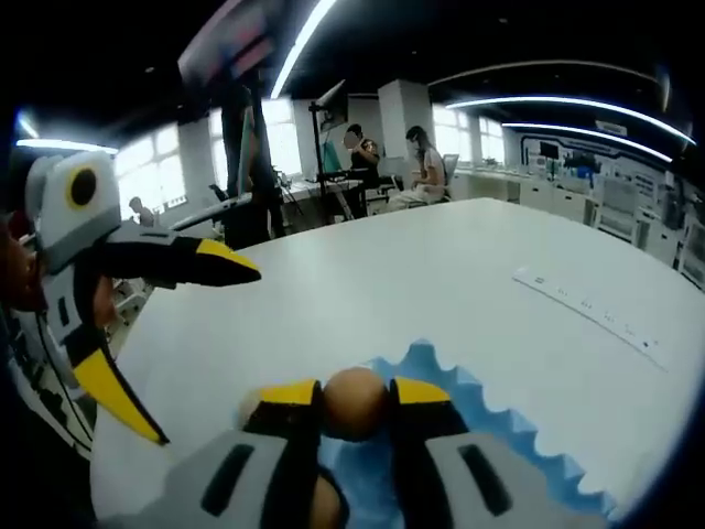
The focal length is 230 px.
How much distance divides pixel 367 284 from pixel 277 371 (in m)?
0.165

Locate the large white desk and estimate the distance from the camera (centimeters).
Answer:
(441,287), 27.8 centimeters

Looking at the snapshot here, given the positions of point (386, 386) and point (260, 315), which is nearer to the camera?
point (386, 386)

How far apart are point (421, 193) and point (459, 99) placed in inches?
160.08

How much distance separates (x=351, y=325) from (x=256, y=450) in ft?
0.616

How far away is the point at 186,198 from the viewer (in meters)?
3.273

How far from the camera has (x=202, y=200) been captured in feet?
11.185

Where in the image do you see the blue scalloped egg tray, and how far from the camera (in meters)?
[511,430], 0.079 meters

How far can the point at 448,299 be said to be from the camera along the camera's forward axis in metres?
0.253

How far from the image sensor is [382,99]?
3.427 metres

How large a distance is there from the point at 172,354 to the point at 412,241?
0.428 m

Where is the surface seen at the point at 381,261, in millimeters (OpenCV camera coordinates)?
(41, -17, 363)

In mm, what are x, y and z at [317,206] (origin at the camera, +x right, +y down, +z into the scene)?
(-330, -574, 1945)

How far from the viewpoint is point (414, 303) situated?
0.254 meters

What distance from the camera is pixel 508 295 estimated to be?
238mm

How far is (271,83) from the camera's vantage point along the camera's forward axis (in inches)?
108.33

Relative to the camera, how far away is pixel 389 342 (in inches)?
8.02

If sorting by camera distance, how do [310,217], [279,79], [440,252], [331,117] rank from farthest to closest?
[279,79] → [310,217] → [331,117] → [440,252]

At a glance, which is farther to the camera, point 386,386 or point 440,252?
point 440,252

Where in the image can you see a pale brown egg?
(355, 401)
